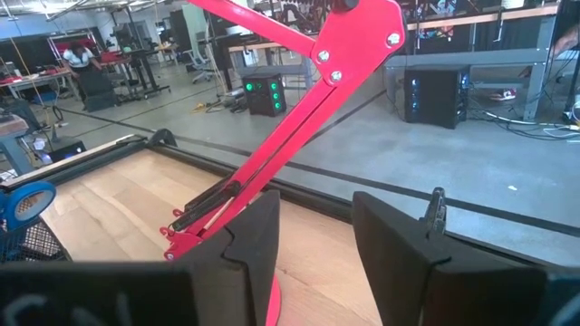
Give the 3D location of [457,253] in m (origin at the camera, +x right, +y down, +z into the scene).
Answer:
(0.037, 0.020, 0.064)

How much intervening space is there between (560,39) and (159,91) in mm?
5255

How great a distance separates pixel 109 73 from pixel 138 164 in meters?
4.90

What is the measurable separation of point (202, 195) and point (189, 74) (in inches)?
209.51

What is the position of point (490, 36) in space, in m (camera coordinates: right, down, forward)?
(1.909, -1.207, 2.767)

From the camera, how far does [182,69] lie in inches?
198.27

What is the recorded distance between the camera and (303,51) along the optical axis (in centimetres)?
18.7

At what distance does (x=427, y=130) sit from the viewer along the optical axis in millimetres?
2800

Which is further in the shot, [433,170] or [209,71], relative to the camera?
[209,71]

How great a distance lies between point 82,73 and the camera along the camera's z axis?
452.3 centimetres

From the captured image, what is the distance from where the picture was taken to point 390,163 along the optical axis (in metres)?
2.36

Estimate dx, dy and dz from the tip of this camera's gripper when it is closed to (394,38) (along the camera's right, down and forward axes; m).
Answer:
(0.050, -0.092, 0.062)

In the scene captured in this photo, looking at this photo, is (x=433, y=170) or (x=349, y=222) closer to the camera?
(x=349, y=222)

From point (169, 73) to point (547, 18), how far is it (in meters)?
4.96

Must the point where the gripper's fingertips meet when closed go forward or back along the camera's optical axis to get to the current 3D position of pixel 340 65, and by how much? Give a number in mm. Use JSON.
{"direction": "forward", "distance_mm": 72}

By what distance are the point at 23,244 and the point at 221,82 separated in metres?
4.60

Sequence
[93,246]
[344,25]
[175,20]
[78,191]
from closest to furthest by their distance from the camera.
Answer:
[344,25]
[93,246]
[78,191]
[175,20]

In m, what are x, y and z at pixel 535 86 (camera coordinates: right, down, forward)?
(2.276, -0.715, 2.702)

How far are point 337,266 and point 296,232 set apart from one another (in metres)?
0.08

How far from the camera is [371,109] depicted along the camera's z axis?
11.551 ft

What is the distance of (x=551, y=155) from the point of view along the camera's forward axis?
2.07m

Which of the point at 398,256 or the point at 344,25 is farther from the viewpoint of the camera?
the point at 344,25

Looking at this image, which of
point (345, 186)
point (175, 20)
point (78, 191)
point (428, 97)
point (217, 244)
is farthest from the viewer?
point (175, 20)

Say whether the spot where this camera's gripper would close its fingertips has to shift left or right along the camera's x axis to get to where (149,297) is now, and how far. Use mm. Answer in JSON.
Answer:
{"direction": "left", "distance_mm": 28}

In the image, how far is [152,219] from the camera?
47.1 centimetres

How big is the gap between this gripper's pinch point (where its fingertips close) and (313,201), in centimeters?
31.2

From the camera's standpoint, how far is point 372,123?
3195 mm
